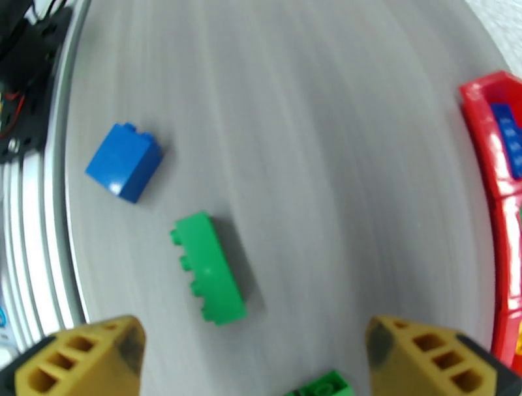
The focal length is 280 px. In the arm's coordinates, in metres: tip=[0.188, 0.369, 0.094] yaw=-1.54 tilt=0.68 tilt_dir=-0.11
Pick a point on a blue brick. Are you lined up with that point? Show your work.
Blue brick: pixel (124, 161)
Spot straight below the gripper: (249, 298)
Error right in the picture ≈ -0.077 m
Error up in the picture ≈ 0.082 m
Picture right, in the arm's axes = (cos(yaw), sin(yaw)) = (cos(-1.54), sin(-1.54)) = (0.031, -1.000)
Picture up, in the arm's axes = (-sin(yaw), cos(yaw)) = (1.000, 0.031)
Move = error right × picture right + error up × picture up = -0.077 × (0.031, -1.000) + 0.082 × (1.000, 0.031) = (0.080, 0.080) m
New position = tip + move = (0.188, 0.369) + (0.080, 0.080) = (0.268, 0.449) m
Length of the move = √(0.080² + 0.080²) = 0.113 m
Lined up (within 0.02 m)? 0.113 ≥ 0.02, so no
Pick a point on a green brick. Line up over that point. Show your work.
Green brick: pixel (209, 268)
Spot straight below the gripper: (249, 298)
Error right in the picture ≈ -0.024 m
Error up in the picture ≈ 0.023 m
Picture right, in the arm's axes = (cos(yaw), sin(yaw)) = (cos(-1.54), sin(-1.54)) = (0.031, -1.000)
Picture up, in the arm's axes = (-sin(yaw), cos(yaw)) = (1.000, 0.031)
Move = error right × picture right + error up × picture up = -0.024 × (0.031, -1.000) + 0.023 × (1.000, 0.031) = (0.022, 0.025) m
New position = tip + move = (0.188, 0.369) + (0.022, 0.025) = (0.210, 0.394) m
Length of the move = √(0.022² + 0.025²) = 0.033 m
Lined up to begin with (within 0.02 m)? 0.033 ≥ 0.02, so no
